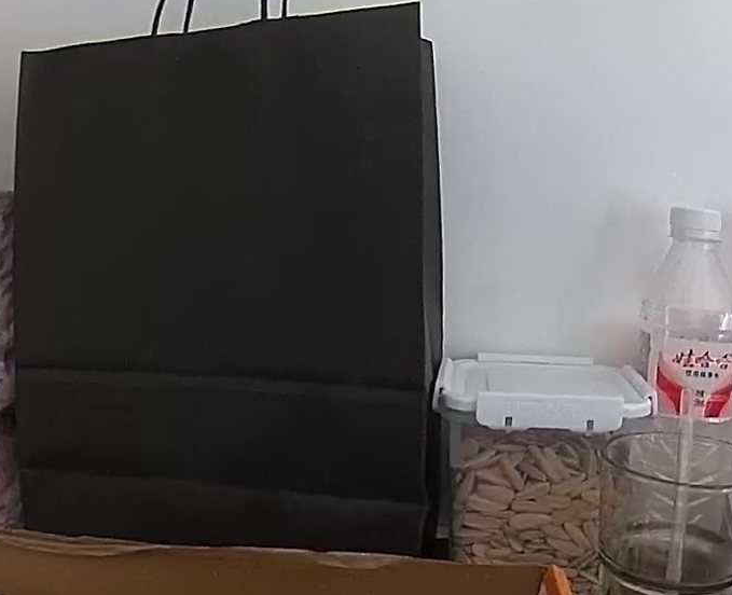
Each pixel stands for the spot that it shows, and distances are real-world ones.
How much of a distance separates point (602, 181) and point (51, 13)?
16.13 inches

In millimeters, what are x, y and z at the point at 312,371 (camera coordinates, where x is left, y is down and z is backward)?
(29, 39, -426)

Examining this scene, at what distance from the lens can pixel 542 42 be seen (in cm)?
49.9

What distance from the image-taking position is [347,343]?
1.373ft

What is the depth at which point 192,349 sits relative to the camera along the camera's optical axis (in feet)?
1.445

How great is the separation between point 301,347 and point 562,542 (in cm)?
17.8

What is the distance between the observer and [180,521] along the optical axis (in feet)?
1.470

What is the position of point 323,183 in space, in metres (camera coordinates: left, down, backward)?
(0.021, -0.059, -0.415)

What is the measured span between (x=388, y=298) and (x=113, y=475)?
198mm

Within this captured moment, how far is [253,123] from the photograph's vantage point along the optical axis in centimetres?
42.5

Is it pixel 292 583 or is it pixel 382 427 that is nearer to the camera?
pixel 292 583

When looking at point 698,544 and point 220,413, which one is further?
point 220,413

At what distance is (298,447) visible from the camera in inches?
16.99

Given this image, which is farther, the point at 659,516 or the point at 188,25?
the point at 188,25

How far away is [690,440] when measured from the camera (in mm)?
397

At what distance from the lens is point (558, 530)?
0.415m

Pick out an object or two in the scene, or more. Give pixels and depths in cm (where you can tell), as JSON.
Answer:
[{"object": "box", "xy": [225, 590], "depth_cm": 33.7}, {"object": "seed jar", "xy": [516, 493], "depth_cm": 41.6}, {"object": "glass", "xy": [679, 523]}, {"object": "black paper bag", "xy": [225, 299], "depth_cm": 43.4}]

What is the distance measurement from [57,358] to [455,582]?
27.3 centimetres
